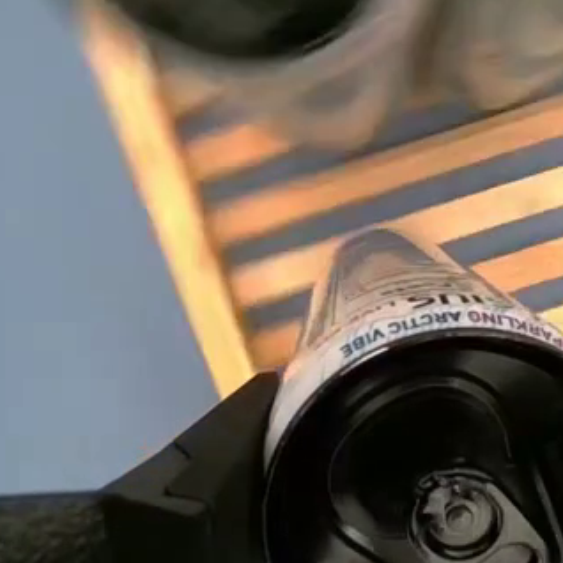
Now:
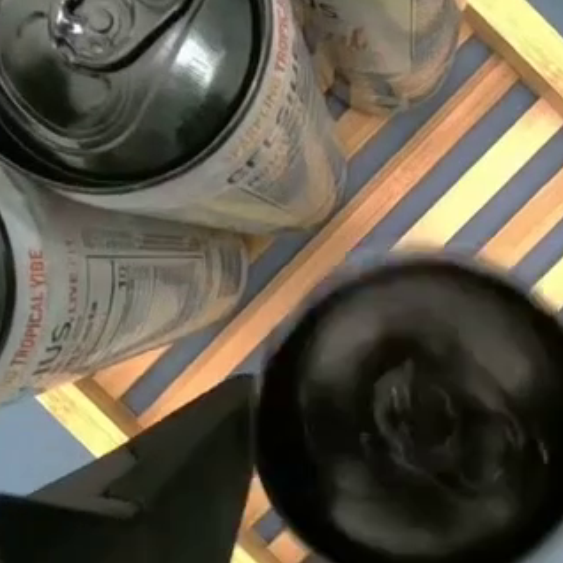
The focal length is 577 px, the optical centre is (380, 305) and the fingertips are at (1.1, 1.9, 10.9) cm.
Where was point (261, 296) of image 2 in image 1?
[394, 151]
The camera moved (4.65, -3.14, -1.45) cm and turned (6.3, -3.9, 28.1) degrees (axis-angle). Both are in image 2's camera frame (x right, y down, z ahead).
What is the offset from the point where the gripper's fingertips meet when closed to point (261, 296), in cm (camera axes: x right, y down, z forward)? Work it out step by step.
Same point in image 1: (394, 151)
Lens distortion: small
With the camera's turn undone = (394, 151) rotated by (-6.3, 3.9, -28.1) degrees = (374, 217)
Shift in x = 374 - 261 = 113 px
Pixels from centre = 374 - 380 = -6 px
Depth = (focal length × move right - pixels from centre × move ahead) / shift = (577 × 4.65 - (-6) × (-1.45)) / 113 = (2683.05 - 8.7) / 113 = 2674.35 / 113 = 23.7 cm
Right of the camera = (x - centre x) × depth / focal length = (261 - 380) × 23.7 / 577 = -4.9 cm
Down from the camera = (y - centre y) × depth / focal length = (296 - 305) × 23.7 / 577 = -0.4 cm
Offset = (right, down, depth) - fingertips = (-4.9, -0.4, 23.7) - (1.1, 1.9, 10.9) = (-6.0, -2.3, 12.8) cm
Would closing now pinch that exact spot? no
